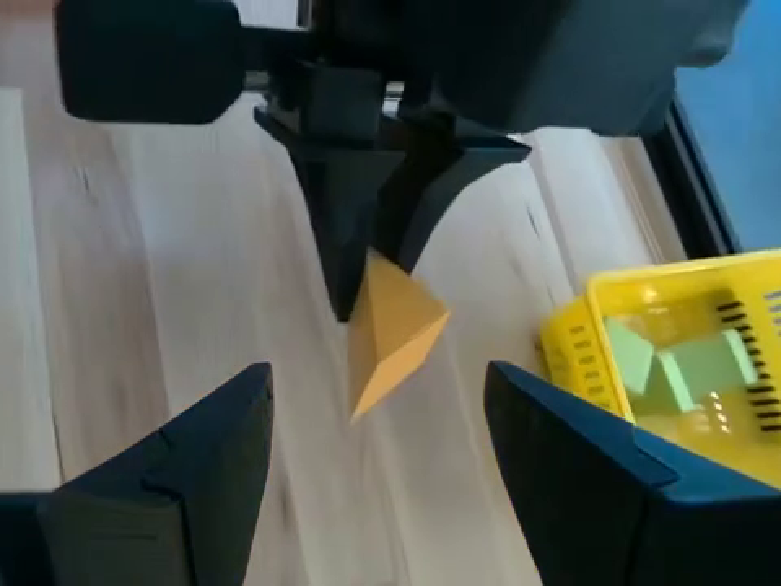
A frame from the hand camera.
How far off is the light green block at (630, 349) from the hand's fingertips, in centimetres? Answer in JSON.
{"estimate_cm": 20.5}
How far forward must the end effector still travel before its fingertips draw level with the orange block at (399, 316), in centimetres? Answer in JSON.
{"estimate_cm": 7.4}
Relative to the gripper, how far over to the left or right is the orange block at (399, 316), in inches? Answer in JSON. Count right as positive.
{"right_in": 0.4}
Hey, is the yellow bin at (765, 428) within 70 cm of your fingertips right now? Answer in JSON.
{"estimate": true}
